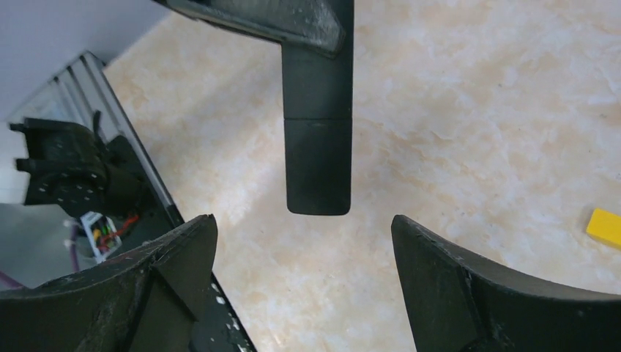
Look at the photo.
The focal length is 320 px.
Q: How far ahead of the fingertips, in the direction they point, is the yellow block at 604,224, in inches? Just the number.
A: 2.7
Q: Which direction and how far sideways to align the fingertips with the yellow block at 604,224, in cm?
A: 27.0 to the right
